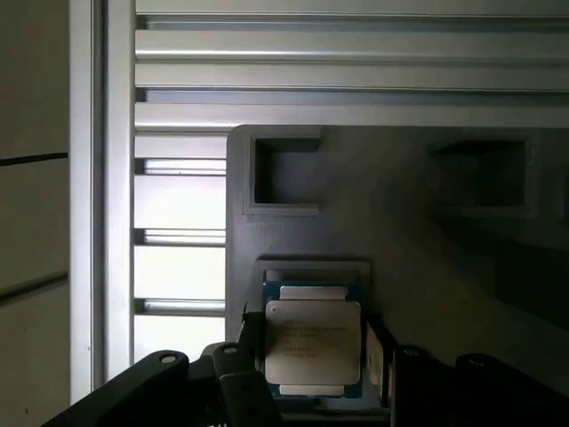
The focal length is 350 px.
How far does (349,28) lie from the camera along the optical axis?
19.2 centimetres

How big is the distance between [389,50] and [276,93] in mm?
66

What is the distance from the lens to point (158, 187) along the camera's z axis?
196 millimetres

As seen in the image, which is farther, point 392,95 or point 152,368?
point 392,95

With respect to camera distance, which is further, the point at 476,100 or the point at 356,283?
the point at 476,100

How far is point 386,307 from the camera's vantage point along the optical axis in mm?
189

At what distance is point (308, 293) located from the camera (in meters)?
0.160

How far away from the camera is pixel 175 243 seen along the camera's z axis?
0.652 ft

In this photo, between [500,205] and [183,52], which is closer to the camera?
[500,205]

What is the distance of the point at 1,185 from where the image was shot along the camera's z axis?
1.022 metres

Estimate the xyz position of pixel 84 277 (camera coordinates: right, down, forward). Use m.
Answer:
(-0.114, 0.034, 0.197)

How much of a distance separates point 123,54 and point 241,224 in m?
0.116

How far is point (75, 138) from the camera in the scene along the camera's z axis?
7.67 inches

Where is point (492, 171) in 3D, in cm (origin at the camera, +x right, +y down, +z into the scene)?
(10.3, -2.3, 17.3)

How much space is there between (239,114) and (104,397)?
0.492 ft

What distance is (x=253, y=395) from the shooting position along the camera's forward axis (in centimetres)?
8.6

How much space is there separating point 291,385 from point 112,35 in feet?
0.675

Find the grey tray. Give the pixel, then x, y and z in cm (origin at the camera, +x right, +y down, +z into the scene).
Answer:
(400, 214), at (6.1, -0.2, 18.7)
